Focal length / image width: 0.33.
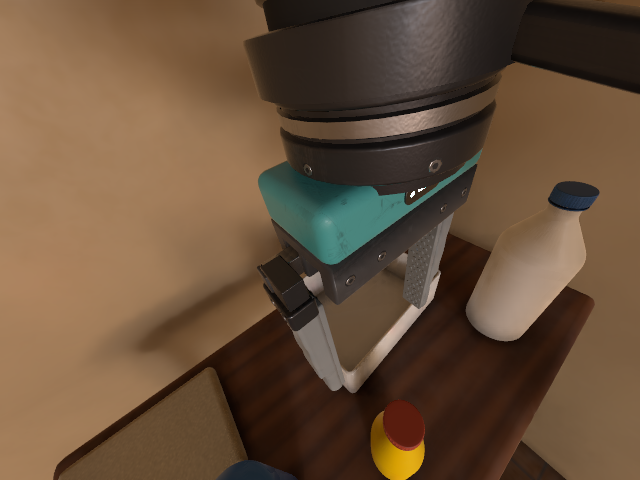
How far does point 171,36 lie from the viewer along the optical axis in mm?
361

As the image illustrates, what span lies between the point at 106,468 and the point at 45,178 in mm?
422

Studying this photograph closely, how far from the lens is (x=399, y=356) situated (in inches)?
15.22

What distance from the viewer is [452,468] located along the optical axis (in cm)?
28.3

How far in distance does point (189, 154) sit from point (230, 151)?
0.259 feet

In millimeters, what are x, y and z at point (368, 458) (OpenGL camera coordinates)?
(63, -284, -300)

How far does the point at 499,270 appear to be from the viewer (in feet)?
1.03

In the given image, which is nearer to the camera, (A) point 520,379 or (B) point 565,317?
(A) point 520,379

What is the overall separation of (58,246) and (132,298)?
0.17m

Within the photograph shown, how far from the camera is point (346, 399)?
0.35 meters

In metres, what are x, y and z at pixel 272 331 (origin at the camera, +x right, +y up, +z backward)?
(-0.094, -0.180, -0.455)

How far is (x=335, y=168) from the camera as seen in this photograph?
0.190 ft

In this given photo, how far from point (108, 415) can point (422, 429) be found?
2.677 ft

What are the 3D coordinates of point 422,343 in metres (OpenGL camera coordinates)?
(0.176, -0.178, -0.397)

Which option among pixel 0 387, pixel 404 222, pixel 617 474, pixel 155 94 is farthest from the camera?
pixel 617 474

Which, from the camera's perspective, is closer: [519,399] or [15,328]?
[519,399]

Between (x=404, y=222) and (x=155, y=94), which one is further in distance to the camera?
(x=155, y=94)

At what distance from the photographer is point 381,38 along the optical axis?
0.120 ft

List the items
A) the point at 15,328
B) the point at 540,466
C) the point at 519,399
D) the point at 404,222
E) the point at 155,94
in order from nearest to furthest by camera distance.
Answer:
the point at 404,222, the point at 519,399, the point at 155,94, the point at 15,328, the point at 540,466

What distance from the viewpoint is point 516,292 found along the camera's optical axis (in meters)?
0.31

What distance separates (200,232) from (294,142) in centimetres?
53.8

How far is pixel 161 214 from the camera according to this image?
18.30 inches

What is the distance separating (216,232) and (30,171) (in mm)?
290
